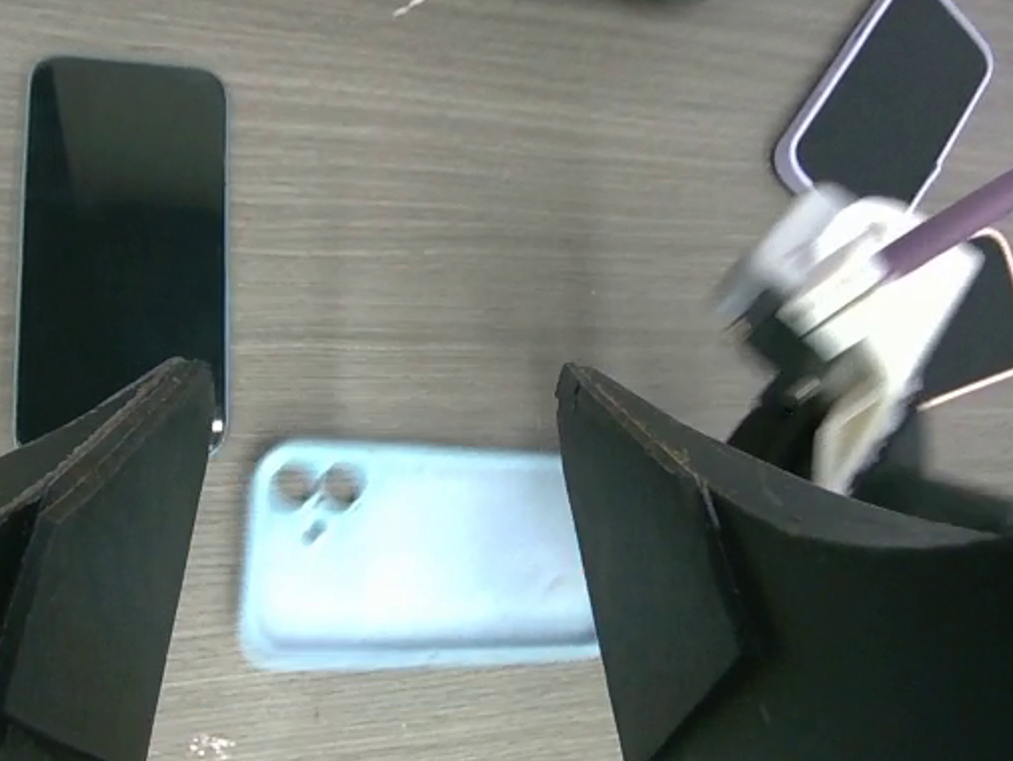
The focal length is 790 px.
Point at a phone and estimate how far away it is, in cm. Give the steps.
Position in the image: (123, 247)
Endpoints: (20, 249), (226, 252)
Span in pixels = √((226 − 20)² + (252 − 249)²) = 206 px
Physical span ≈ 7.0 cm
Distance = focal length × physical span / span in pixels = 790 × 7.0 / 206 = 26.8 cm
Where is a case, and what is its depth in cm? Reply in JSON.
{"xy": [419, 577], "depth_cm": 30.0}
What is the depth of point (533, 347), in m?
0.327
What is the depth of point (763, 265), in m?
0.187
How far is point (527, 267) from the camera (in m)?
0.332
